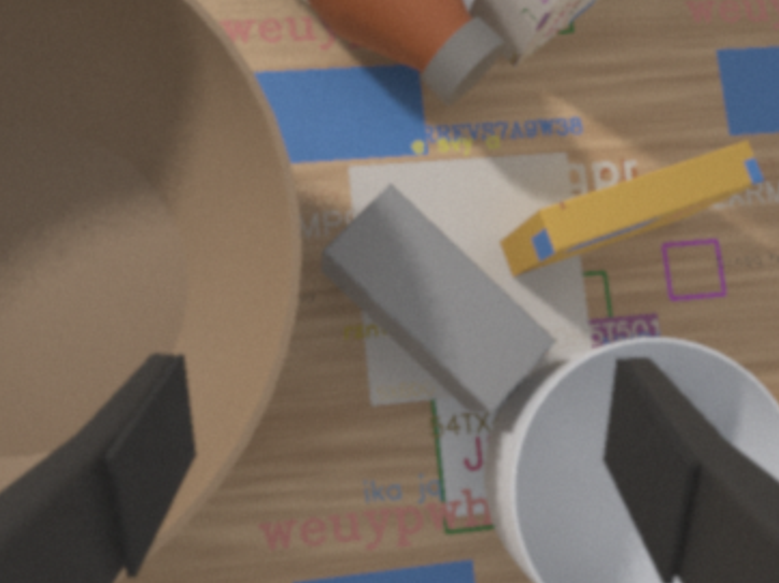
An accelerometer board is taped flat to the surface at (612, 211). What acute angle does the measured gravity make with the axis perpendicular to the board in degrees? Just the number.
0

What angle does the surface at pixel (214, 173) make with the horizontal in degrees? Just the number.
47

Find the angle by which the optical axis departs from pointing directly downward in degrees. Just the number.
10

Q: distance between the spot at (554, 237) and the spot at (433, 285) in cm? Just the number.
4

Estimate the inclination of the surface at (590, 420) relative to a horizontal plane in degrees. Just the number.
0

